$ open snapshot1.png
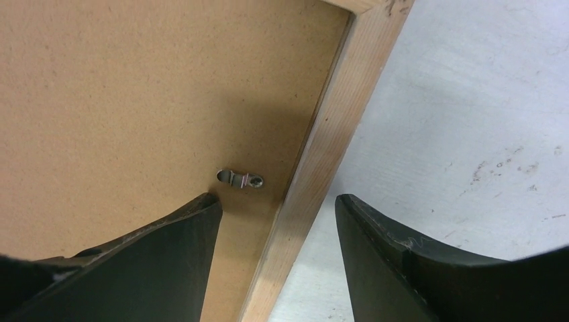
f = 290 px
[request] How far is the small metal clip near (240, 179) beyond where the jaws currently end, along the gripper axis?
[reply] roughly 0.5 cm
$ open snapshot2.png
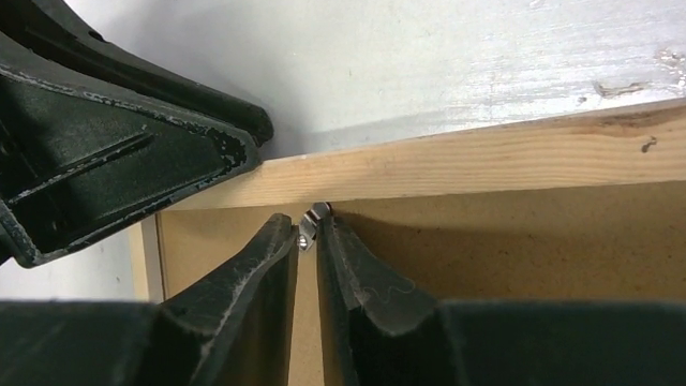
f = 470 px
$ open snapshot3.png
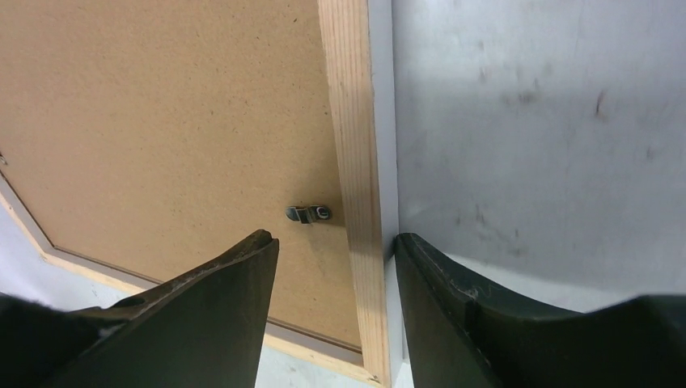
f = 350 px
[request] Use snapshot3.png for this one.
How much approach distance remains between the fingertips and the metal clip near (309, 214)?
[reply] roughly 1.4 cm
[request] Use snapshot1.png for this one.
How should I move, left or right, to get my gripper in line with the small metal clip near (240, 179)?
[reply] left
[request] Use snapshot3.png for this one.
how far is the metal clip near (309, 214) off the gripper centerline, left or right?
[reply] left: 1.1 cm
